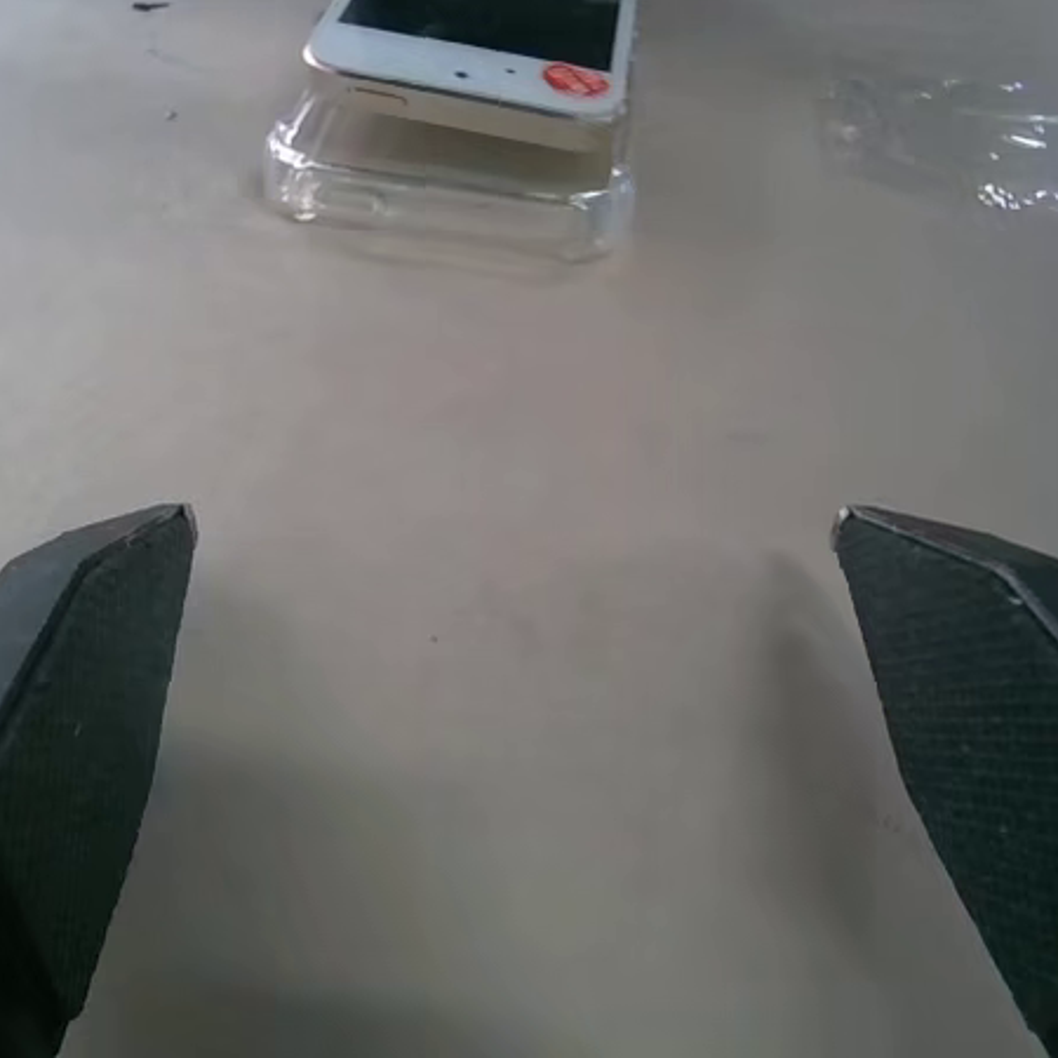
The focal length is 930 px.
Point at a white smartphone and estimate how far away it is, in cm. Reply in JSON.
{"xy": [497, 34], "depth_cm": 16.2}
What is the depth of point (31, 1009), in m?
0.065
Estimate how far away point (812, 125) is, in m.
0.177
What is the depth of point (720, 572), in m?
0.110
